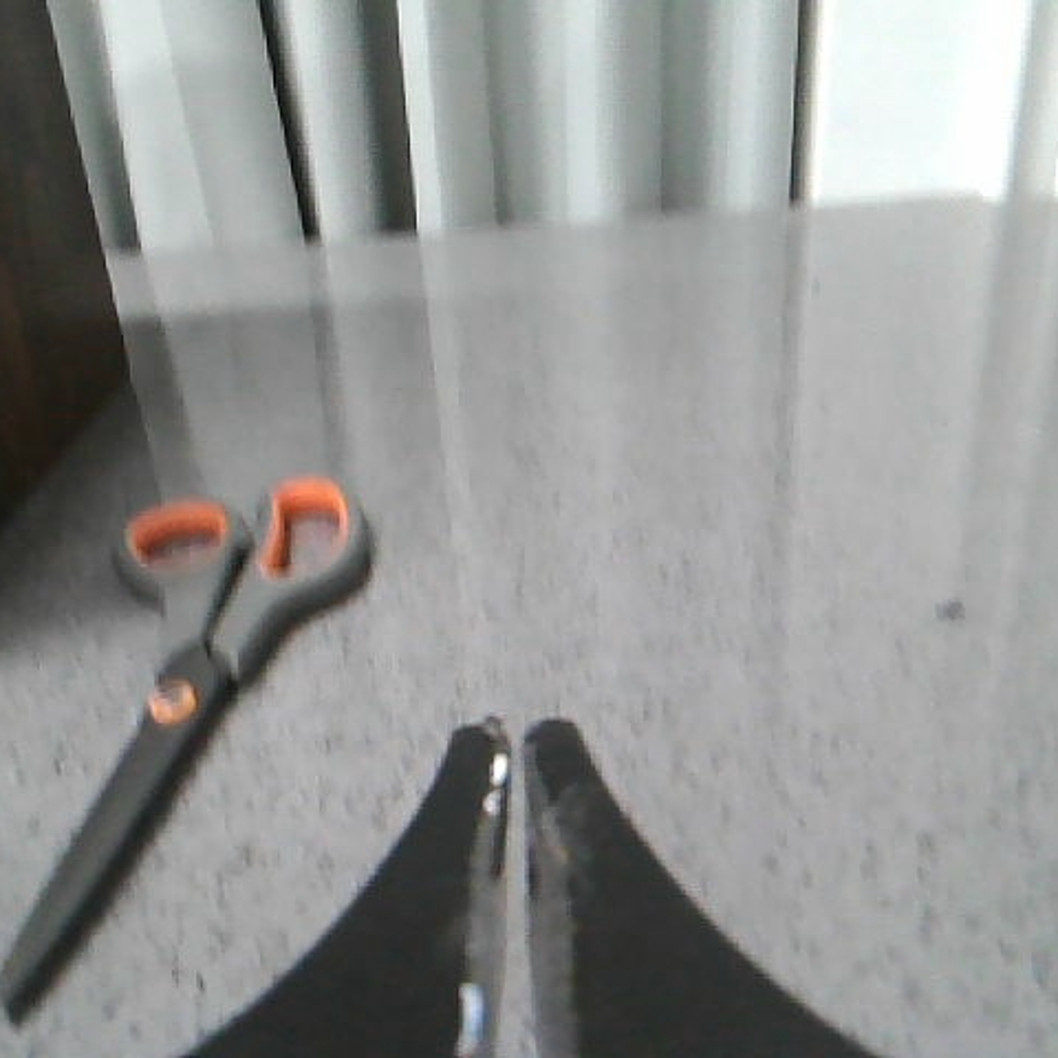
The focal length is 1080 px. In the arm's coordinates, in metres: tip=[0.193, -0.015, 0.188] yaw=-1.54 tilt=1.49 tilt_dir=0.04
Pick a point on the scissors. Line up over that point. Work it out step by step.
Scissors: at (230, 594)
Going straight down, the gripper lands: below the image
Error right in the image: about -0.088 m
Error up in the image: about 0.179 m
Image right, in the arm's axes = (cos(yaw), sin(yaw)) = (cos(-1.54), sin(-1.54)) = (0.031, -1.000)
Image up, in the arm's axes = (-sin(yaw), cos(yaw)) = (1.000, 0.031)
Move = error right * image right + error up * image up = -0.088 * (0.031, -1.000) + 0.179 * (1.000, 0.031) = (0.176, 0.094) m
Target = tip + move = (0.193, -0.015) + (0.176, 0.094) = (0.369, 0.079) m
Distance to move = sqrt(0.176^2 + 0.094^2) = 0.200 m
Already lined up (within 0.02 m)? 0.200 >= 0.02, so no
